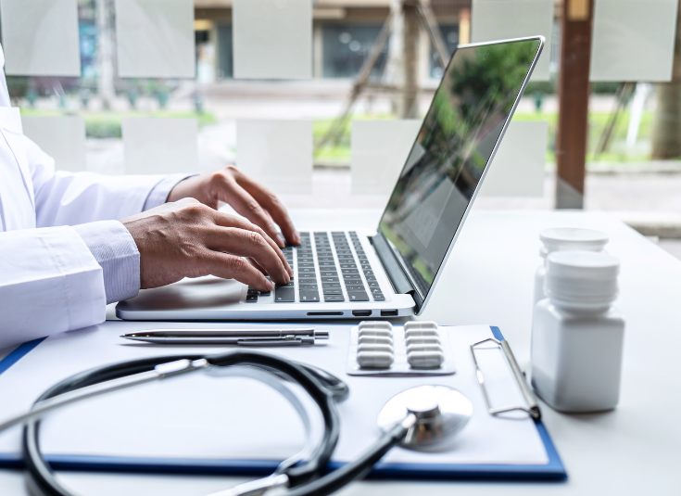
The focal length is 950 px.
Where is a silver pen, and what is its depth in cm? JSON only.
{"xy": [230, 337], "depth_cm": 61.5}
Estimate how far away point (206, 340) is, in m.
0.616
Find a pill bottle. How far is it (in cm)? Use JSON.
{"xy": [578, 333], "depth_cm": 52.9}
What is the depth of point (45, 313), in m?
0.629
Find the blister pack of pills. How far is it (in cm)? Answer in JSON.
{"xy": [399, 349], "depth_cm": 59.9}
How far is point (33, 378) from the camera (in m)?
0.573
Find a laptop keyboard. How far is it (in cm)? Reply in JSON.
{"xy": [325, 273], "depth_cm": 75.8}
